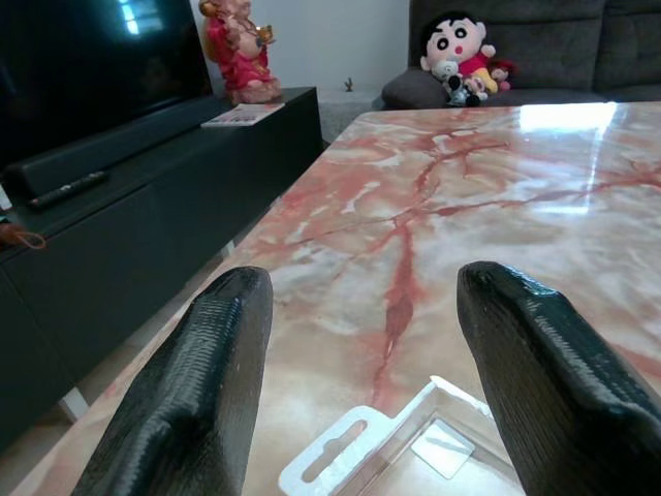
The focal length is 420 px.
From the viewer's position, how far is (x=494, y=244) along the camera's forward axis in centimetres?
31.3

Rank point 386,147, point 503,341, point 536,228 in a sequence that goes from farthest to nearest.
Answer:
point 386,147 > point 536,228 > point 503,341

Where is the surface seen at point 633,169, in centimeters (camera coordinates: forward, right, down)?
(39.9, 28.2, -7.1)

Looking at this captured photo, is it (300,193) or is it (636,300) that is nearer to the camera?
(636,300)

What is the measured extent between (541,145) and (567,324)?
18.81 inches

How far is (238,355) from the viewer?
0.219ft

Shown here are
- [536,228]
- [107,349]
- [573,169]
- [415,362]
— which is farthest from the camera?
[107,349]

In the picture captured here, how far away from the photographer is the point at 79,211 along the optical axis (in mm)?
863

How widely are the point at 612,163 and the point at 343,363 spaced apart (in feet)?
1.175

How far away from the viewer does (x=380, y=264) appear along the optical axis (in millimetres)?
309

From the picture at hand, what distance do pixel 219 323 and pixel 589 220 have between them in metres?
0.339

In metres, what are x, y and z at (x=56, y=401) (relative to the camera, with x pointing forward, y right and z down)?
(0.852, -0.574, 0.321)

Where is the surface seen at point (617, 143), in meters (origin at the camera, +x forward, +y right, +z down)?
(0.465, 0.311, -0.113)

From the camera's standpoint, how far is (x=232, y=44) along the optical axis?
150.3 centimetres

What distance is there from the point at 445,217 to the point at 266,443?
9.31 inches

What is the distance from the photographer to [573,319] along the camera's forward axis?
0.069 metres

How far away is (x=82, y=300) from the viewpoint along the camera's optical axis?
873 mm

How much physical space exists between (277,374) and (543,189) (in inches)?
11.66

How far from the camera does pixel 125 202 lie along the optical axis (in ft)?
3.085

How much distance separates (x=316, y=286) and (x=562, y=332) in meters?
0.234

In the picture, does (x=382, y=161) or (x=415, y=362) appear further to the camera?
(x=382, y=161)

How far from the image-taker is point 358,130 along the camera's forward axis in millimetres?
619

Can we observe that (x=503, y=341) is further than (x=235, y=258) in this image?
No
